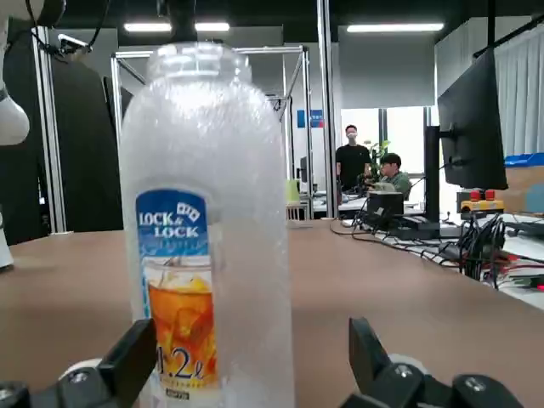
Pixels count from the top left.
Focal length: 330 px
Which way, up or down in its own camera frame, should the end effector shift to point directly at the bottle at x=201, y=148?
Go up.
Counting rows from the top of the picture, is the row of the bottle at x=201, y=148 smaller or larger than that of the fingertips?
The row number is smaller for the bottle at x=201, y=148.
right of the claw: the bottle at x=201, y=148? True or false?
False.
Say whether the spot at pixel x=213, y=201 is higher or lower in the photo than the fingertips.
The spot at pixel x=213, y=201 is higher in the photo.
